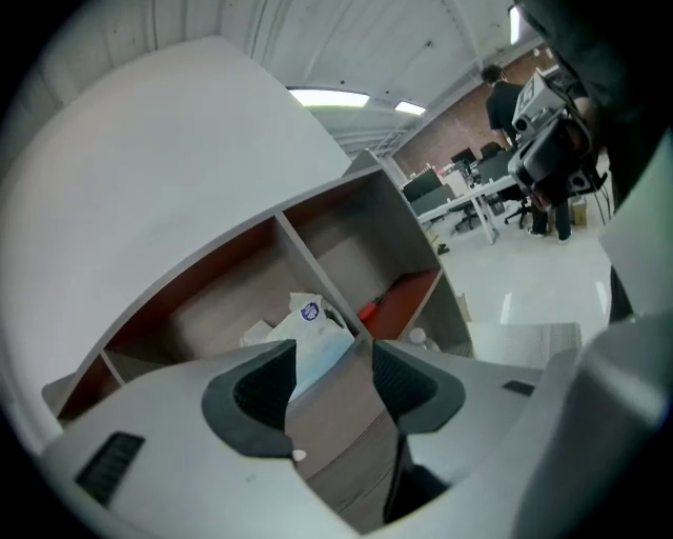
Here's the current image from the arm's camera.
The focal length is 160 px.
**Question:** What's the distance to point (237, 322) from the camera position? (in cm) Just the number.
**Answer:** 25.8

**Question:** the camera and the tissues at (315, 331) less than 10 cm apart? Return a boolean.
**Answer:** false

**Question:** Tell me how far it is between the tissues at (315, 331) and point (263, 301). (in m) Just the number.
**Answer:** 0.142

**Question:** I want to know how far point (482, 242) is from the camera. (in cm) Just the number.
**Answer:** 224.5

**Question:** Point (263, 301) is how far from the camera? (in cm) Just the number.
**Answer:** 28.4

